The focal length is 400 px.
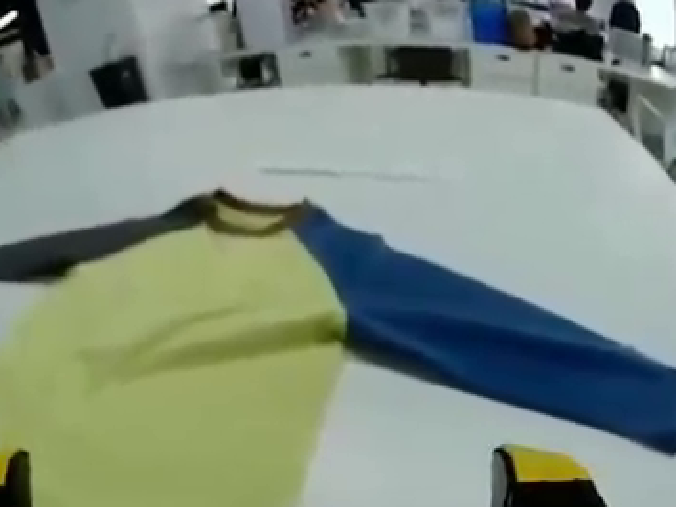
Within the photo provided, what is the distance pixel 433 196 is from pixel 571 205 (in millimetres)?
195

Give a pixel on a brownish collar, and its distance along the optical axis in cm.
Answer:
[251,211], 48.2 cm

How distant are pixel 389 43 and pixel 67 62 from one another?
254.8cm

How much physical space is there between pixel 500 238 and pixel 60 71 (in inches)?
142.80

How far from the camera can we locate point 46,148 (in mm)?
1030

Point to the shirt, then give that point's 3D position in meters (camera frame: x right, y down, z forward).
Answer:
[171, 391], at (-0.124, 0.105, 0.277)

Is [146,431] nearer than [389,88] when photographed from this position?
Yes

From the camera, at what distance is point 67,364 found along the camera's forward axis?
0.296 metres

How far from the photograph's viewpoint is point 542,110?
85.6 cm

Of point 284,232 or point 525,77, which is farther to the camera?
point 525,77

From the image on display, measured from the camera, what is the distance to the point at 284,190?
1.807 ft

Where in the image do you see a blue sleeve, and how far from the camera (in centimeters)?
[496, 337], 30.3 centimeters

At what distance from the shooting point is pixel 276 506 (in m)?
0.204

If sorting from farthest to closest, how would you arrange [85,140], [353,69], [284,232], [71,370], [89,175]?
[353,69], [85,140], [89,175], [284,232], [71,370]

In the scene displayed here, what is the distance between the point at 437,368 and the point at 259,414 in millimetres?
132

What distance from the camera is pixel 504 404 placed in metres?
0.257

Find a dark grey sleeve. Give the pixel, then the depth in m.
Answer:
[66,251], 0.459 m

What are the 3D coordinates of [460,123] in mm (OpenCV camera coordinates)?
(251, -257, 759)

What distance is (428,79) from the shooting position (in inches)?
121.74

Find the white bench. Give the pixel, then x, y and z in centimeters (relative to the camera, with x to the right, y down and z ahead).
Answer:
(496,199), at (20.8, -7.0, 49.8)

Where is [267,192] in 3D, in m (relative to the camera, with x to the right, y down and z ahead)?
(-0.096, -0.085, 0.551)

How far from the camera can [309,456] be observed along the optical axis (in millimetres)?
233
